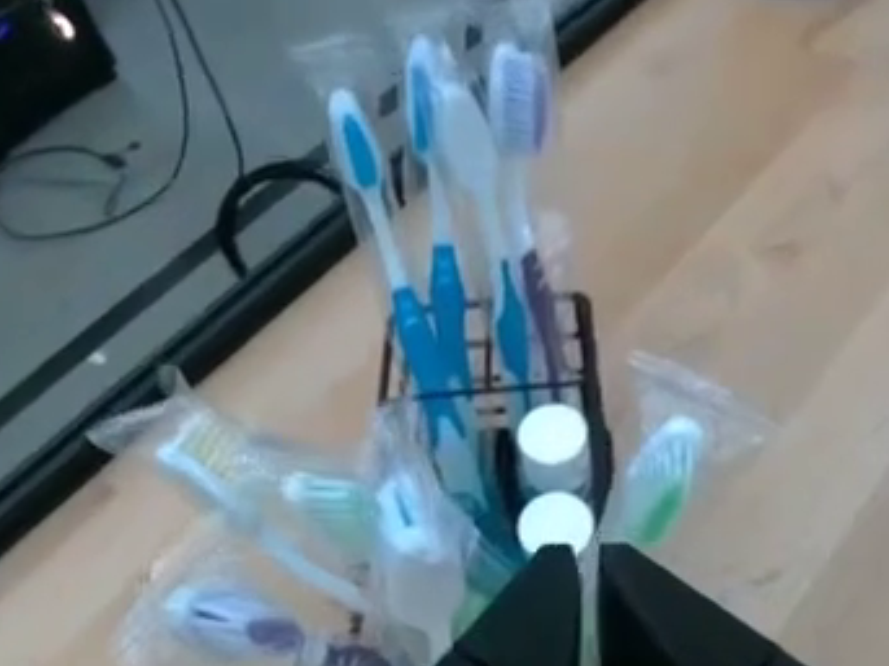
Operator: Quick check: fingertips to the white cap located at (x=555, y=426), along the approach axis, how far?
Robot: 15.1cm or so.
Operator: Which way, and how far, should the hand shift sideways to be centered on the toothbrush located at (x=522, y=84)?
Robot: Estimate: 0.5cm to the left.
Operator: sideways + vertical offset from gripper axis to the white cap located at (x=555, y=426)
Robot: Go 0.6cm to the right and 3.5cm down.
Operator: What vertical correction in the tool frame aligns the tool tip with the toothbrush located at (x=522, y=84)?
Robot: Move the gripper 6.5cm up.
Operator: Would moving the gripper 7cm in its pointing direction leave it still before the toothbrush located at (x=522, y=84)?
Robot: yes
